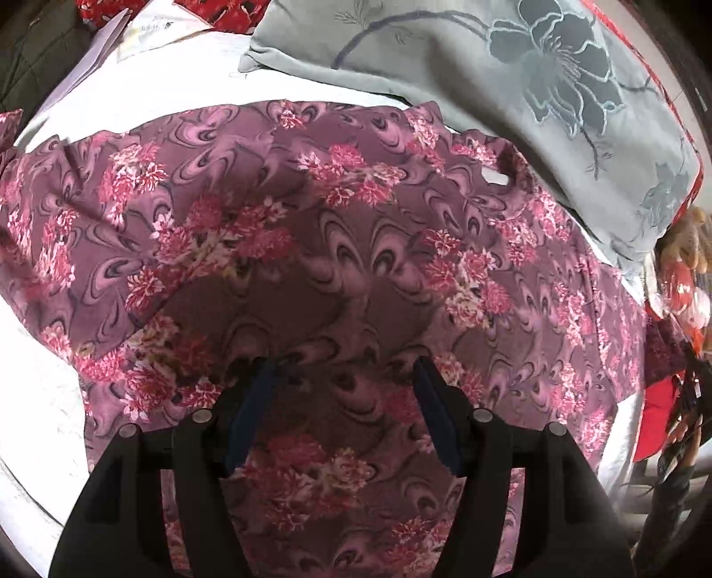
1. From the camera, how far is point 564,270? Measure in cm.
About 19.6cm.
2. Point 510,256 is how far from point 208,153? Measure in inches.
About 8.4in.
